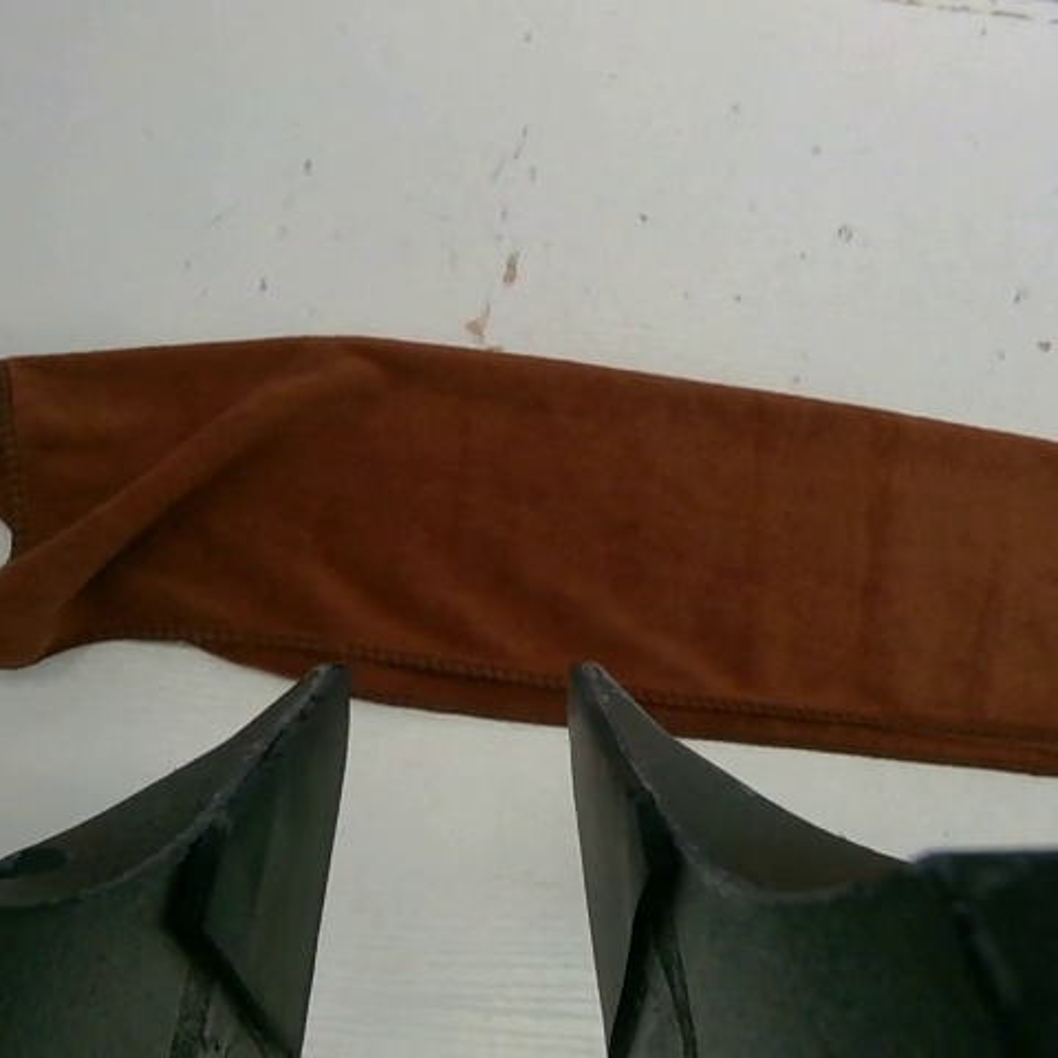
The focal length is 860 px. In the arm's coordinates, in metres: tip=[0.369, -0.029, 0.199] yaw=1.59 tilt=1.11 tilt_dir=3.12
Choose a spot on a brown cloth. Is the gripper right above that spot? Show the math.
Brown cloth: at (457, 523)
Where the gripper would land: (440, 728)
Gap right in the picture ≈ 0.005 m
Gap up in the picture ≈ 0.080 m
Picture right, in the arm's axes = (cos(yaw), sin(yaw)) = (cos(1.59), sin(1.59)) = (-0.019, 1.000)
Picture up, in the arm's axes = (-sin(yaw), cos(yaw)) = (-1.000, -0.019)
Move = gap right * picture right + gap up * picture up = 0.005 * (-0.019, 1.000) + 0.080 * (-1.000, -0.019) = (-0.080, 0.003) m
Target = tip + move = (0.369, -0.029) + (-0.080, 0.003) = (0.289, -0.026) m
Length of the move = sqrt((-0.080)^2 + 0.003^2) = 0.080 m
Lined up (within 0.02 m)? 0.080 >= 0.02, so no
